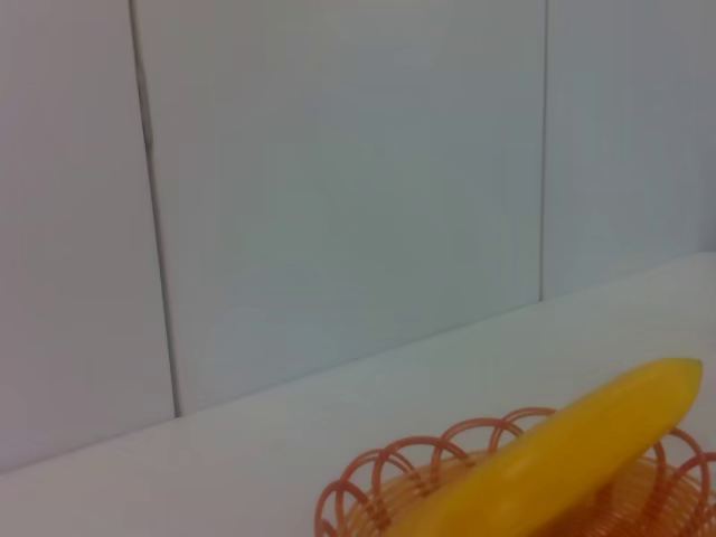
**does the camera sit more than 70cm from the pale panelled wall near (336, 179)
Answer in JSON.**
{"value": false}

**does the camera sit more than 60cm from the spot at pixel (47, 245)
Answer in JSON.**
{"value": false}

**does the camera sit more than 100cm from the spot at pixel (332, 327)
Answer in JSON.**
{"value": false}

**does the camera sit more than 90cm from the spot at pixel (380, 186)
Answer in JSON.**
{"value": false}

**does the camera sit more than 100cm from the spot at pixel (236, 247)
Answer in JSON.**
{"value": false}

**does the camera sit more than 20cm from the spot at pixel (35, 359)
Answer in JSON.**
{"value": true}

